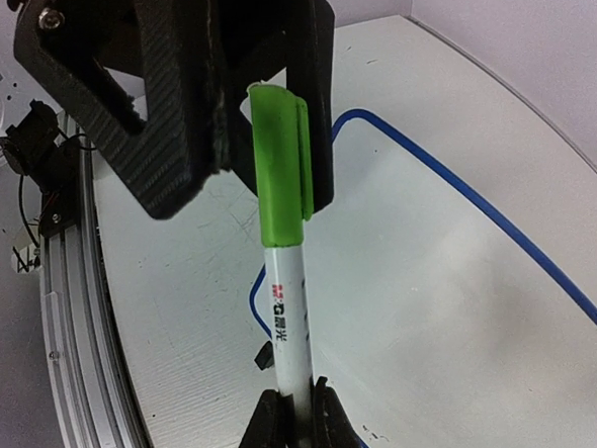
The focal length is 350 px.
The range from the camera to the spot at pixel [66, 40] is 7 cm.
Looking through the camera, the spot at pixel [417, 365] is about 20 cm away.
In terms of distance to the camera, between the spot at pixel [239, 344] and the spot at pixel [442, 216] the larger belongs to the spot at pixel [239, 344].
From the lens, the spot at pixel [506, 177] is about 42 cm away.
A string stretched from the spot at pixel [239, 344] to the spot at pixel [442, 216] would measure 24 cm.
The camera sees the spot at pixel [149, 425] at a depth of 29 cm.
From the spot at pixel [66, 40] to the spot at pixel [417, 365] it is 24 cm.
